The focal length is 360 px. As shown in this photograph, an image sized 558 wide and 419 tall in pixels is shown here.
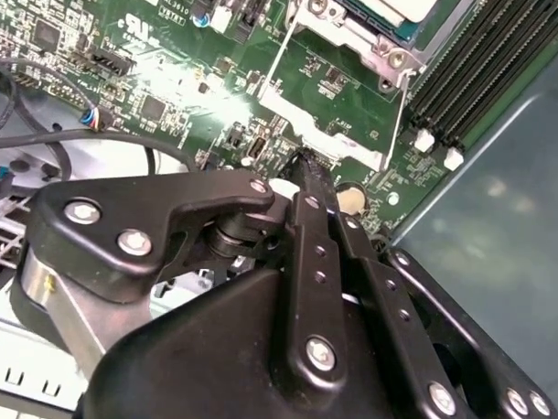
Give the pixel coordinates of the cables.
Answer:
[84, 134]

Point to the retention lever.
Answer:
[304, 125]

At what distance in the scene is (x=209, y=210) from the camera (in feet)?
0.327

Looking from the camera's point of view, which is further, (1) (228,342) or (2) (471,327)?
(2) (471,327)

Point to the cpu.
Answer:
(394, 1)

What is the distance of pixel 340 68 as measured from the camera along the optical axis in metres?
0.183

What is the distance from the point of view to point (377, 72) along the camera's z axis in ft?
0.564

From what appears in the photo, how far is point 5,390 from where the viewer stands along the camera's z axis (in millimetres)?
190

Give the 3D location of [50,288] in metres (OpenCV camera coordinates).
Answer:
(-0.046, 0.016, 0.072)

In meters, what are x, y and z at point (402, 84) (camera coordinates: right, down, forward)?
(0.064, -0.064, 0.185)

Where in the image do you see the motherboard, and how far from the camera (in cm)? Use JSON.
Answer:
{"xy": [174, 78], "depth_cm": 18.7}

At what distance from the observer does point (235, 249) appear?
0.114 metres

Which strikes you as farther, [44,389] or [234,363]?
[44,389]

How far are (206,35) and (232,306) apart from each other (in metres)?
0.148

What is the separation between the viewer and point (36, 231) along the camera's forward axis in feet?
0.227

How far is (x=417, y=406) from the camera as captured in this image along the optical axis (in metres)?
0.065

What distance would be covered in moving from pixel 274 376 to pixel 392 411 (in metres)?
0.026

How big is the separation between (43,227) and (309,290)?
0.054 m

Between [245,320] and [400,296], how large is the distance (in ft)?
0.146

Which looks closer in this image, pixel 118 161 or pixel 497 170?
pixel 497 170

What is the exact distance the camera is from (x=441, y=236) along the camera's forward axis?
196 mm
